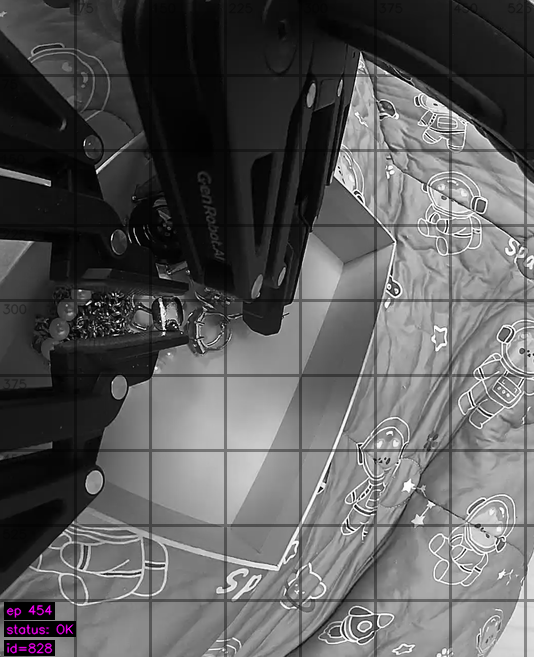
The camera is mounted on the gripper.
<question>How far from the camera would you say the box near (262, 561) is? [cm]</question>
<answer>Around 10.7 centimeters.</answer>
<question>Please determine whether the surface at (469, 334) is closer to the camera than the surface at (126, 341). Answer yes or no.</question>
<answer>No.</answer>
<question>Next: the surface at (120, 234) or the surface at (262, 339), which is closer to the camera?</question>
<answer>The surface at (120, 234).</answer>
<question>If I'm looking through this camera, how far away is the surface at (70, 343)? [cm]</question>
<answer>Around 7.0 centimeters.</answer>
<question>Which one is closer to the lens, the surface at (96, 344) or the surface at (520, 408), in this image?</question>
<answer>The surface at (96, 344).</answer>
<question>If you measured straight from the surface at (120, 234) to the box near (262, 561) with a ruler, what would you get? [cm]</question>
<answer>Around 13.6 centimeters.</answer>
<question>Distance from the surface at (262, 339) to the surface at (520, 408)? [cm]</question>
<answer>Around 28.7 centimeters.</answer>
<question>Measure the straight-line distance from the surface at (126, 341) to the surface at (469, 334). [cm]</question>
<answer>Around 33.9 centimeters.</answer>
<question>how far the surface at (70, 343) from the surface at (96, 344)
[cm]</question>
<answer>Around 0.8 centimeters.</answer>
